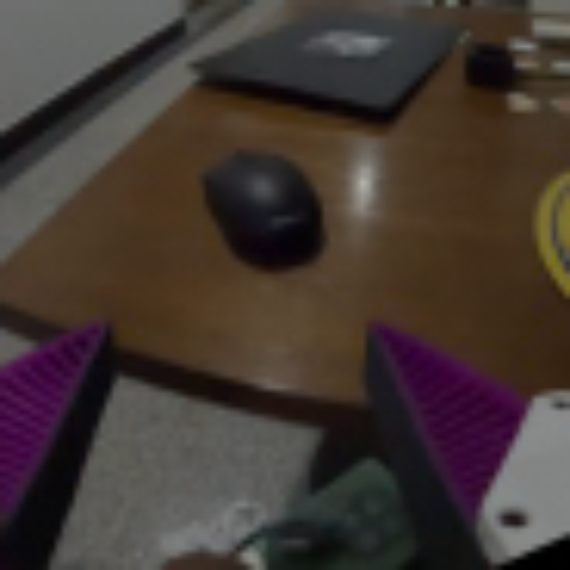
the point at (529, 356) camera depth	25 centimeters.
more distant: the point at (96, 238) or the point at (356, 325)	The point at (96, 238).
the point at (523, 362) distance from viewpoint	25 centimeters.
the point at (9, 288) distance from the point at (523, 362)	29 centimeters.
